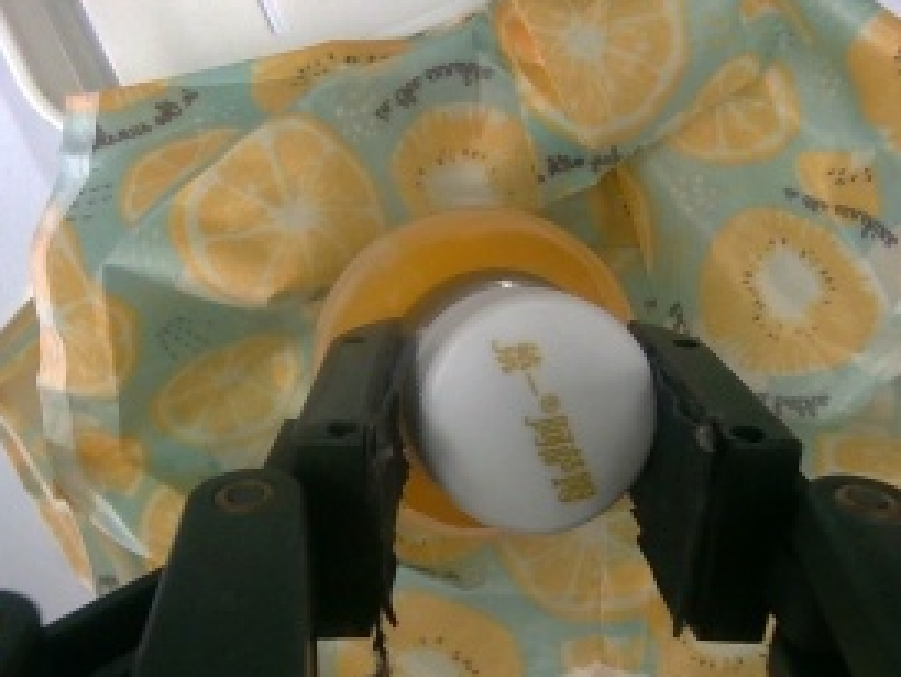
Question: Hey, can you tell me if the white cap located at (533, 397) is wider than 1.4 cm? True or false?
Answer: True.

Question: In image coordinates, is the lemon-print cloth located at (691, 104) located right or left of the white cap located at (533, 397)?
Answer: Right.

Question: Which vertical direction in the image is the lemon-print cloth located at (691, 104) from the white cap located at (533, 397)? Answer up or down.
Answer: Up.

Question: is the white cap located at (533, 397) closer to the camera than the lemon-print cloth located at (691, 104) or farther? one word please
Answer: Closer.

